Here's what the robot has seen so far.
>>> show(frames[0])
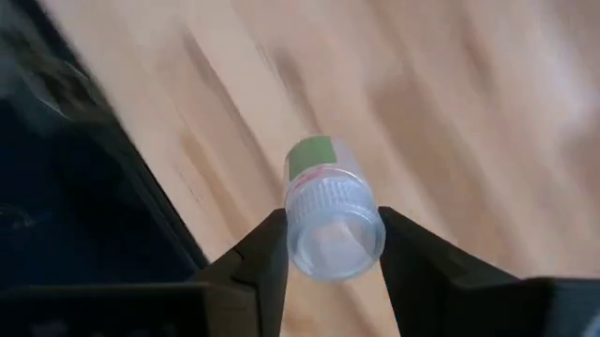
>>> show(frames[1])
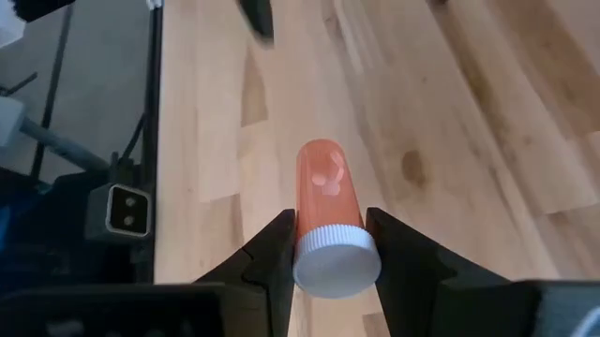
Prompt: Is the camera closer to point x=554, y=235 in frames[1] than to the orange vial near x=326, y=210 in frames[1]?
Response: Nope

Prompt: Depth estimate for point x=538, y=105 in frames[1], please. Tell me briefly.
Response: 23.8 centimetres from the camera.

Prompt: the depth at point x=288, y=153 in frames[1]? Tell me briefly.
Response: 28.8 centimetres.

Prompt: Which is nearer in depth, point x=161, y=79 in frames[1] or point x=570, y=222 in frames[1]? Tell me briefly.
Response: Point x=570, y=222 in frames[1] is closest.

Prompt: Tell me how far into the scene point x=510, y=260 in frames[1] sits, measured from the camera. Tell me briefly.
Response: Approximately 20.8 centimetres.

